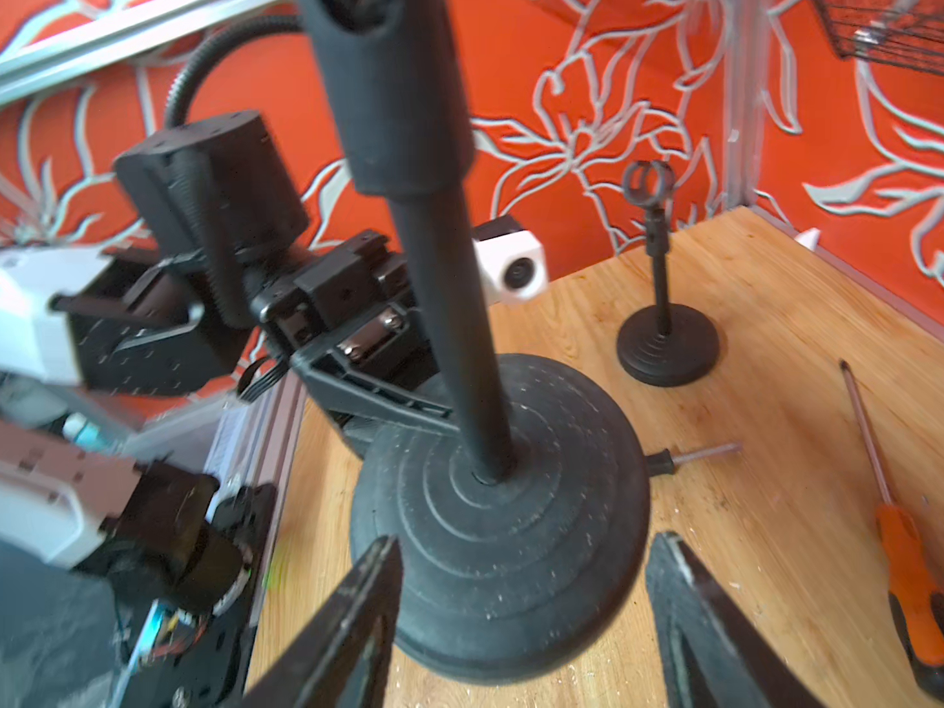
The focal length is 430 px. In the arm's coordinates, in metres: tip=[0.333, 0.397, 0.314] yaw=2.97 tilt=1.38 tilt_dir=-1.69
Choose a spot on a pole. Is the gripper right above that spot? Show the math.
Pole: at (451, 308)
Spot straight below the gripper: (565, 634)
Offset right in the picture ~ -0.007 m
Offset up in the picture ~ 0.027 m
Picture right, in the arm's axes = (cos(yaw), sin(yaw)) = (cos(2.97), sin(2.97)) = (-0.985, 0.171)
Picture up, in the arm's axes = (-sin(yaw), cos(yaw)) = (-0.171, -0.985)
Move = offset right * picture right + offset up * picture up = -0.007 * (-0.985, 0.171) + 0.027 * (-0.171, -0.985) = (0.002, -0.028) m
New position = tip + move = (0.333, 0.397) + (0.002, -0.028) = (0.335, 0.369) m
Distance to move = sqrt(0.002**2 + (-0.028)**2) = 0.028 m
Lined up (within 0.02 m)? 0.028 >= 0.02, so no
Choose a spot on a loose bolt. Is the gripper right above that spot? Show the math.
Loose bolt: at (693, 457)
Spot straight below the gripper: (565, 634)
Offset right in the picture ~ 0.092 m
Offset up in the picture ~ 0.204 m
Picture right, in the arm's axes = (cos(yaw), sin(yaw)) = (cos(2.97), sin(2.97)) = (-0.985, 0.171)
Picture up, in the arm's axes = (-sin(yaw), cos(yaw)) = (-0.171, -0.985)
Move = offset right * picture right + offset up * picture up = 0.092 * (-0.985, 0.171) + 0.204 * (-0.171, -0.985) = (-0.126, -0.185) m
New position = tip + move = (0.333, 0.397) + (-0.126, -0.185) = (0.207, 0.212) m
Distance to move = sqrt((-0.126)**2 + (-0.185)**2) = 0.224 m
Lined up (within 0.02 m)? 0.224 >= 0.02, so no
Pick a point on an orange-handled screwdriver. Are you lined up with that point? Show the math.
Orange-handled screwdriver: at (908, 571)
Spot straight below the gripper: (565, 634)
Offset right in the picture ~ 0.200 m
Offset up in the picture ~ 0.089 m
Picture right, in the arm's axes = (cos(yaw), sin(yaw)) = (cos(2.97), sin(2.97)) = (-0.985, 0.171)
Picture up, in the arm's axes = (-sin(yaw), cos(yaw)) = (-0.171, -0.985)
Move = offset right * picture right + offset up * picture up = 0.200 * (-0.985, 0.171) + 0.089 * (-0.171, -0.985) = (-0.212, -0.053) m
New position = tip + move = (0.333, 0.397) + (-0.212, -0.053) = (0.121, 0.344) m
Distance to move = sqrt((-0.212)**2 + (-0.053)**2) = 0.219 m
Lined up (within 0.02 m)? 0.219 >= 0.02, so no
